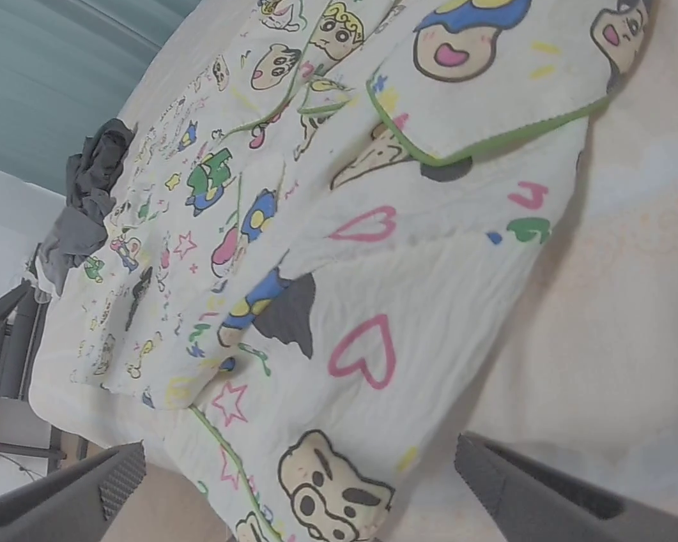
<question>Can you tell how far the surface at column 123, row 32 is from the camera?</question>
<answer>122 cm</answer>
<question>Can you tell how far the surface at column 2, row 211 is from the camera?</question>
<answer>169 cm</answer>
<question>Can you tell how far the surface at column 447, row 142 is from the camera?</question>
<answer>10 cm</answer>
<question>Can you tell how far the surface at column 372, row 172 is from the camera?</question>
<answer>11 cm</answer>
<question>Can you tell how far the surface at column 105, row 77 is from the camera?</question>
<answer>143 cm</answer>
